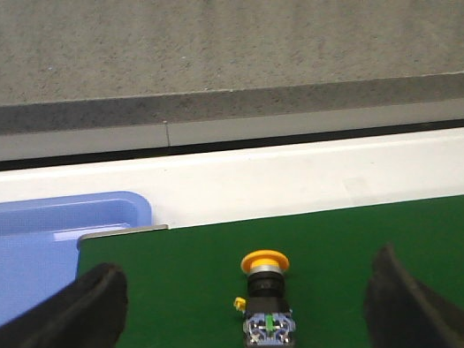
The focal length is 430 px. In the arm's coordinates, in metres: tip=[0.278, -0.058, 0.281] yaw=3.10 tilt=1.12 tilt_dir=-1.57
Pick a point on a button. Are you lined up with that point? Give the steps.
Button: pixel (267, 305)
Going straight down, the gripper lands: below the image
Gap right in the image ≈ 0.007 m
Gap up in the image ≈ 0.102 m
Image right, in the arm's axes = (cos(yaw), sin(yaw)) = (cos(3.10), sin(3.10)) = (-0.999, 0.042)
Image up, in the arm's axes = (-sin(yaw), cos(yaw)) = (-0.042, -0.999)
Move = gap right × image right + gap up × image up = 0.007 × (-0.999, 0.042) + 0.102 × (-0.042, -0.999) = (-0.011, -0.102) m
Goal = tip + move = (0.278, -0.058) + (-0.011, -0.102) = (0.267, -0.160) m
Distance to move = √((-0.011)² + (-0.102)²) = 0.103 m
Lined up (within 0.02 m)? 0.103 ≥ 0.02, so no
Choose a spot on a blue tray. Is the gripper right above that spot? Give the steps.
Blue tray: pixel (46, 238)
Going straight down, the gripper lands: below the image
Gap right in the image ≈ -0.224 m
Gap up in the image ≈ 0.227 m
Image right, in the arm's axes = (cos(yaw), sin(yaw)) = (cos(3.10), sin(3.10)) = (-0.999, 0.042)
Image up, in the arm's axes = (-sin(yaw), cos(yaw)) = (-0.042, -0.999)
Move = gap right × image right + gap up × image up = -0.224 × (-0.999, 0.042) + 0.227 × (-0.042, -0.999) = (0.214, -0.236) m
Goal = tip + move = (0.278, -0.058) + (0.214, -0.236) = (0.492, -0.294) m
Distance to move = √(0.214² + (-0.236)²) = 0.319 m
Lined up (within 0.02 m)? 0.319 ≥ 0.02, so no
